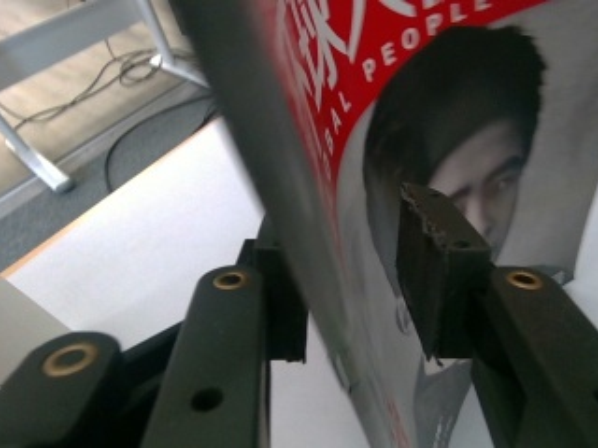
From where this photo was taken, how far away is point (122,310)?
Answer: roughly 34.0 cm
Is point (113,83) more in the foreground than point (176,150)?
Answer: nope
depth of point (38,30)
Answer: roughly 163.3 cm
